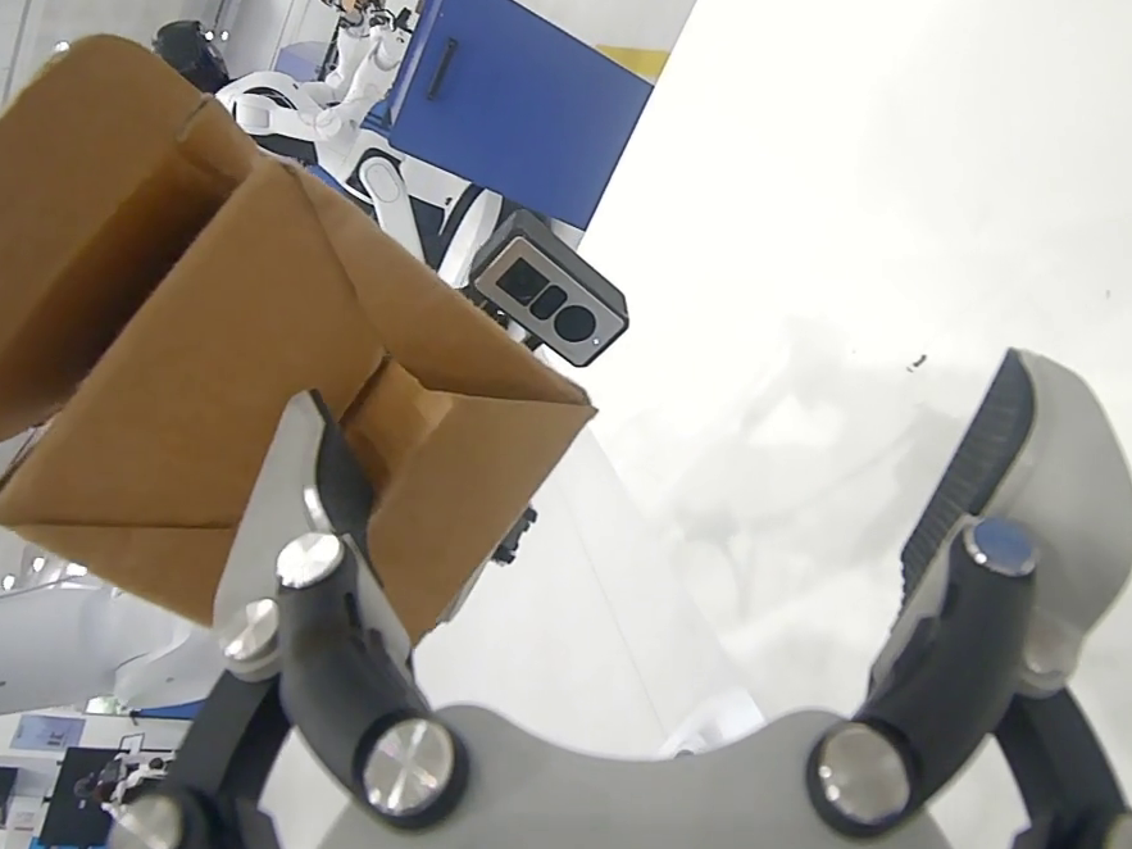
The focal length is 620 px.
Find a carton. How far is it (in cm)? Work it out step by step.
Pixel: (176, 319)
Edge pixels: (72, 560), (344, 196)
Span in the image = sqrt((344 - 72)^2 + (560 - 196)^2) = 454 px
Real span: about 8.4 cm
Depth = focal length * real span / span in the image = 620 * 8.4 / 454 = 11.5 cm
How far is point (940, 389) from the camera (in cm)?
31.0
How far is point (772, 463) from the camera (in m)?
0.386
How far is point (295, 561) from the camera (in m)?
0.083
